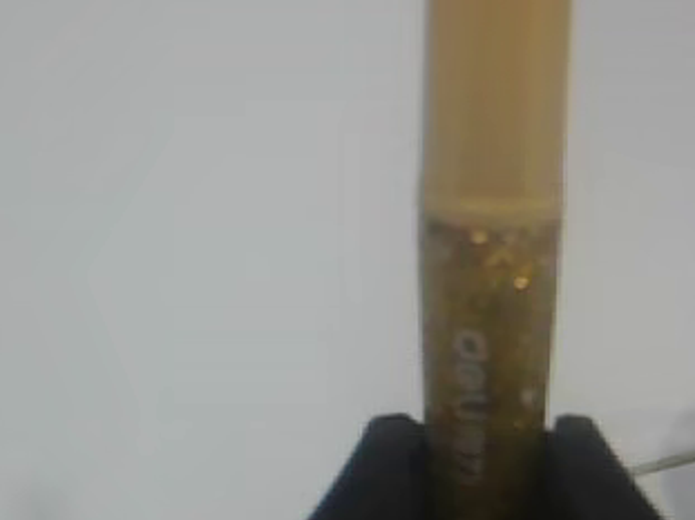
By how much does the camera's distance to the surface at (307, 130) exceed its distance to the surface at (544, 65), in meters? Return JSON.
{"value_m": 0.436}
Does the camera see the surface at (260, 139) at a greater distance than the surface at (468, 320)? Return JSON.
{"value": true}
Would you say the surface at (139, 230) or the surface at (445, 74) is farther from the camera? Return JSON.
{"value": "surface at (139, 230)"}
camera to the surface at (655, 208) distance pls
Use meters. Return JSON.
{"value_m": 0.491}
